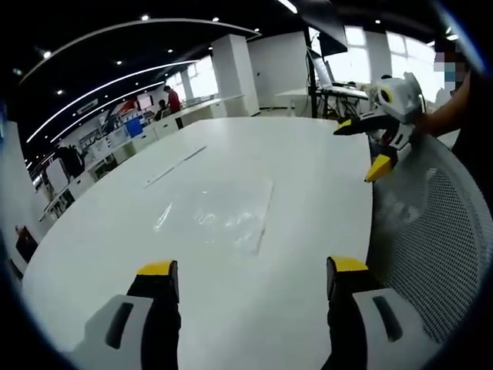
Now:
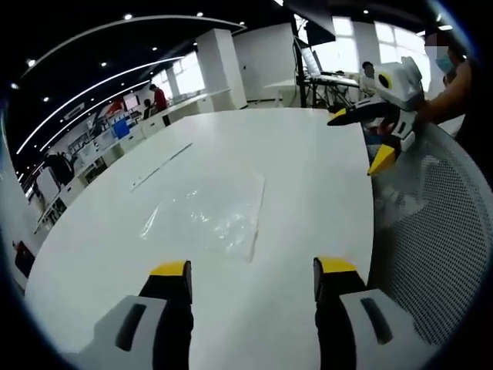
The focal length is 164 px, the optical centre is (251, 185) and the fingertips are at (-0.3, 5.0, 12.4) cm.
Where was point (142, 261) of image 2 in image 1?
[149, 255]
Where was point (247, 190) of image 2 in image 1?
[257, 192]
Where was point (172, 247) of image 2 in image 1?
[181, 242]
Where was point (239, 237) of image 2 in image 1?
[248, 232]
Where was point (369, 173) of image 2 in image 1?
[366, 180]
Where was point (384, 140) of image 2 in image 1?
[384, 151]
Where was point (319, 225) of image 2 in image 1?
[322, 228]
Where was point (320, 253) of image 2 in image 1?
[332, 253]
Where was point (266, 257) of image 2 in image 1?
[273, 255]
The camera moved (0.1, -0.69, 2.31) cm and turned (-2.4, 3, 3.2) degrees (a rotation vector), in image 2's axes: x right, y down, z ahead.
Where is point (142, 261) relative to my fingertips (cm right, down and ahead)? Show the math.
In image 1: (149, 255)
Lens distortion: too large to triangulate
Depth by eye ≈ 21.7 cm
Right of the camera ≈ -19.0 cm
Down from the camera ≈ 13.4 cm
Offset = (right, down, depth) - fingertips = (-19.0, 13.4, 21.7) - (-0.3, 5.0, 12.4) = (-18.7, 8.4, 9.3) cm
If I closed now, would that point be between the fingertips? no
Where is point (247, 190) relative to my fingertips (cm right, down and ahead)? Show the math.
In image 1: (257, 192)
Lens distortion: small
Without the rotation = (257, 192) rotated by (2.4, -3, -3.2) degrees = (249, 185)
Parallax in y = 185 - 190 = -5 px, too small to triangulate
Depth by eye ≈ 31.7 cm
Right of the camera = (x - centre x) * depth / focal length = (247 - 251) * 31.7 / 164 = -0.8 cm
Down from the camera = (y - centre y) * depth / focal length = (190 - 185) * 31.7 / 164 = 1.0 cm
Offset = (right, down, depth) - fingertips = (-0.8, 1.0, 31.7) - (-0.3, 5.0, 12.4) = (-0.5, -4.0, 19.3) cm
If I closed now, would that point be between the fingertips? no
